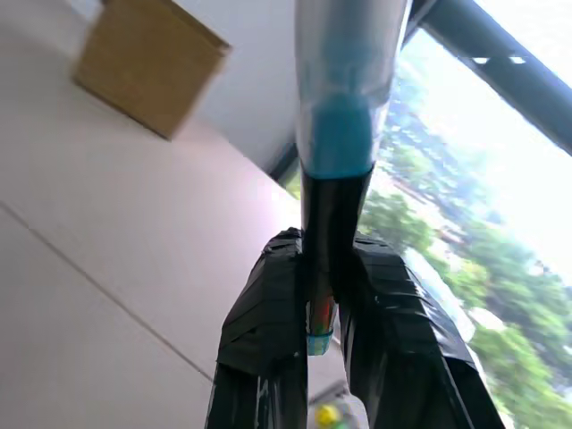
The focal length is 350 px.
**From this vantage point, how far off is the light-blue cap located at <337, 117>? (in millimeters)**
Maybe 56 millimeters.

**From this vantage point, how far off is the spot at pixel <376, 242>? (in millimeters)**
Maybe 83 millimeters.

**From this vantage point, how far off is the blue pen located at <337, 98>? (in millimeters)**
Maybe 55 millimeters.

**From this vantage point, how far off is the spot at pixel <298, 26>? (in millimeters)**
Maybe 53 millimeters.

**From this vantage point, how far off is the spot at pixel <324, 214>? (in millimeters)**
Maybe 65 millimeters.

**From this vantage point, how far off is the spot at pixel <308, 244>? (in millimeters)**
Maybe 73 millimeters.

